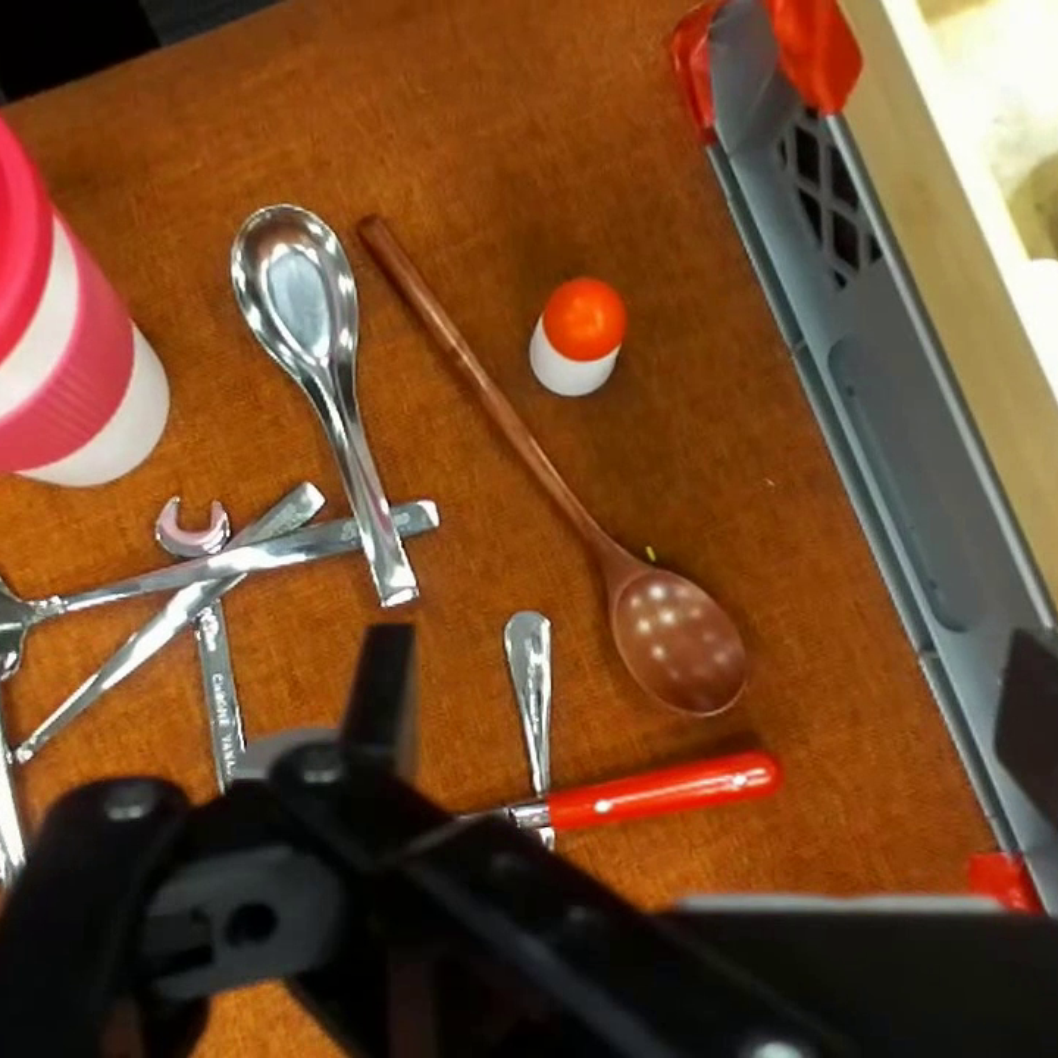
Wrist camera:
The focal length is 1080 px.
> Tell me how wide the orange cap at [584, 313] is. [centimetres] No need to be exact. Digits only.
3
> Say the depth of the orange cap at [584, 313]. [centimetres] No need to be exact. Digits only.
36
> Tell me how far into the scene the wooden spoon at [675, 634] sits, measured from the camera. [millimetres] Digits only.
394
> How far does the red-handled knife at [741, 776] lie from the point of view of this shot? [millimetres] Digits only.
381
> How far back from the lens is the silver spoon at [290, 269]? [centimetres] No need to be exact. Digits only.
40
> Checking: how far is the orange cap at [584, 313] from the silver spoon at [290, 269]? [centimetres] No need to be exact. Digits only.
11
